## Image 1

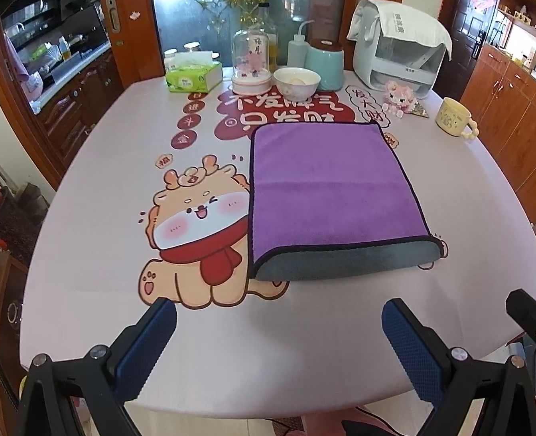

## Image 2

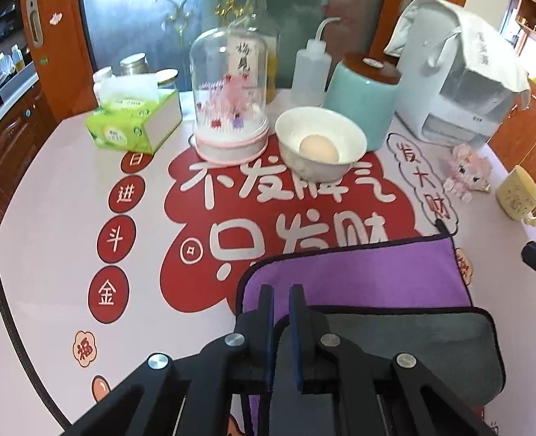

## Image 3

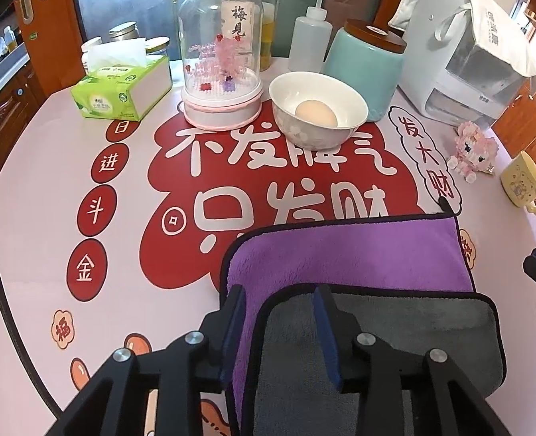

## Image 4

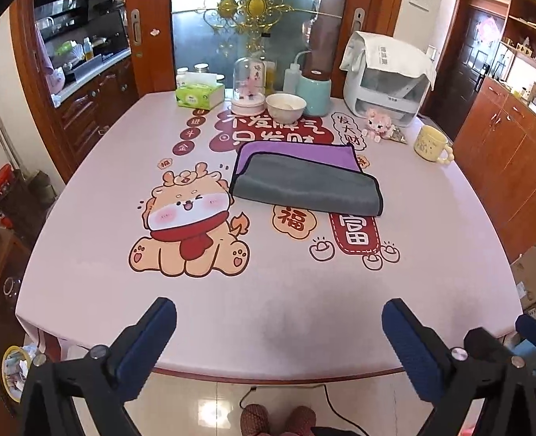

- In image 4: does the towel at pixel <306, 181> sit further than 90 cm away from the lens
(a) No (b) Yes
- a
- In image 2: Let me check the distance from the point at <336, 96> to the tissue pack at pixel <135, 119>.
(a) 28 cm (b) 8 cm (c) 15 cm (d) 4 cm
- a
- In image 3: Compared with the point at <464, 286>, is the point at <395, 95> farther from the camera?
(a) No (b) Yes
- b
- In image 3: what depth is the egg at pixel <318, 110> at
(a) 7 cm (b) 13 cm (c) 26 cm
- c
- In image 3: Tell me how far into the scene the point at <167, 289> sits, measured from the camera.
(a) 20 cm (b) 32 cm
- a
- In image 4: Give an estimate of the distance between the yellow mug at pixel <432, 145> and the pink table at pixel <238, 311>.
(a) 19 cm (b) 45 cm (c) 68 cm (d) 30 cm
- c
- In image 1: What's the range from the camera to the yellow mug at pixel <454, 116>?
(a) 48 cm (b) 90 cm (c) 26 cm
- a
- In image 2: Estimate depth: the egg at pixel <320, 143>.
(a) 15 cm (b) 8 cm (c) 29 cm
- c
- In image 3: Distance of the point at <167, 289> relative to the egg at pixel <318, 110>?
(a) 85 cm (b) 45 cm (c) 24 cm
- c
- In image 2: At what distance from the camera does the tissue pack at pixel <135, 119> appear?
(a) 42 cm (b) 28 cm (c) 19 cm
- b
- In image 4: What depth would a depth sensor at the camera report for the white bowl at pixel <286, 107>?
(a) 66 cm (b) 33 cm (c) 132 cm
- a
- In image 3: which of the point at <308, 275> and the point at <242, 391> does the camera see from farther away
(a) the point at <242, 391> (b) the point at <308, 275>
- b
